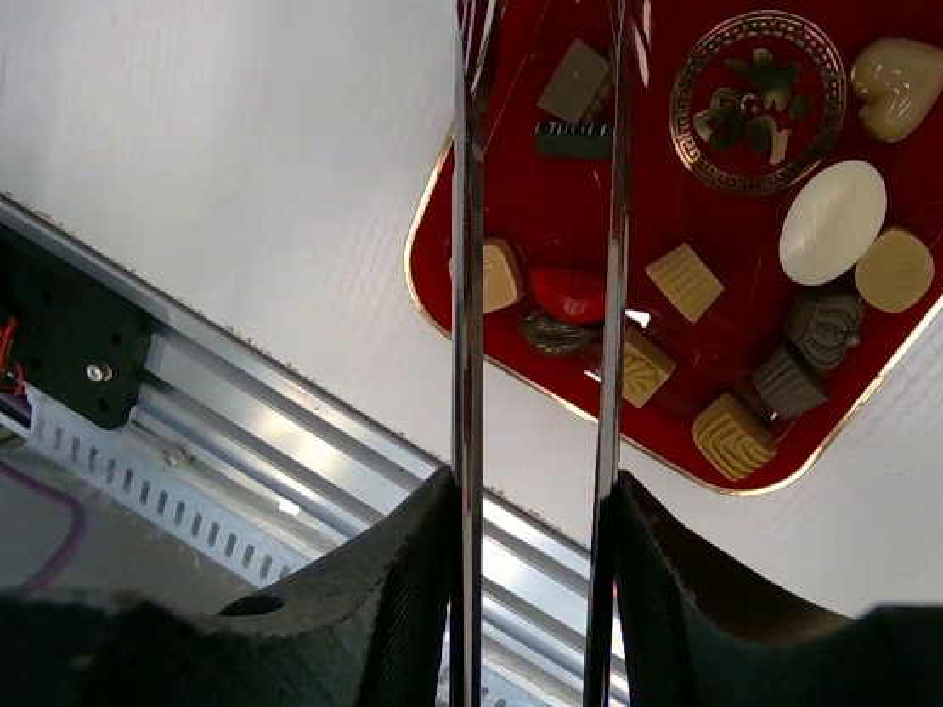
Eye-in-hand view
(1) Dragging the tan square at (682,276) to the right in the image: toward the centre or away from the centre?
Solution: Away from the centre.
(2) If the robot turns its camera a little to the left, does the tan square move toward the middle of the view?
Solution: No.
